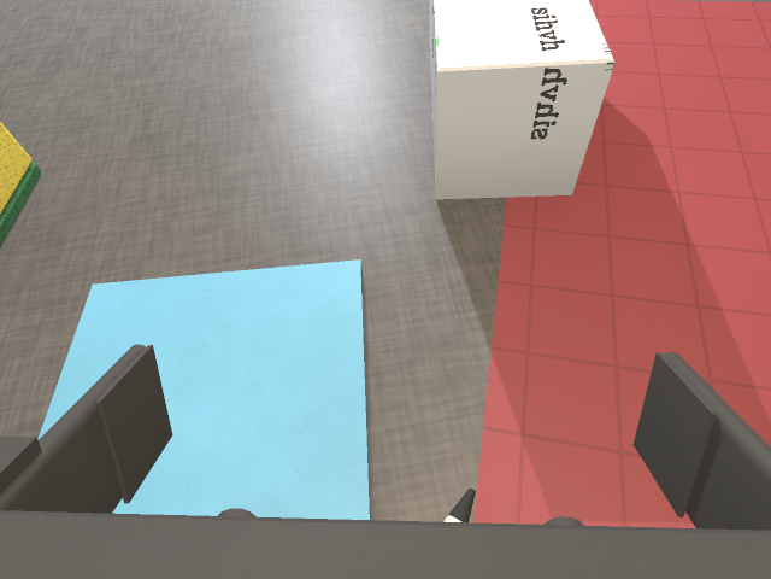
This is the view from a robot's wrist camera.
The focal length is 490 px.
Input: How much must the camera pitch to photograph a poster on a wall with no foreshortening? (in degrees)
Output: 55°
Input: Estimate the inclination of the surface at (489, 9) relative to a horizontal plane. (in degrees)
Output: 0°
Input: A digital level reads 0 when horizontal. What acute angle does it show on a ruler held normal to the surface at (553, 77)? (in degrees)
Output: 0°
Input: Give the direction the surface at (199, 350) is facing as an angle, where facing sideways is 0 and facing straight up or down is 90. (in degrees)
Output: 90°
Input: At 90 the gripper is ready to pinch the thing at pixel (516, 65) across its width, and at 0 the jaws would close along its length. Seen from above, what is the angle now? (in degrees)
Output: 90°
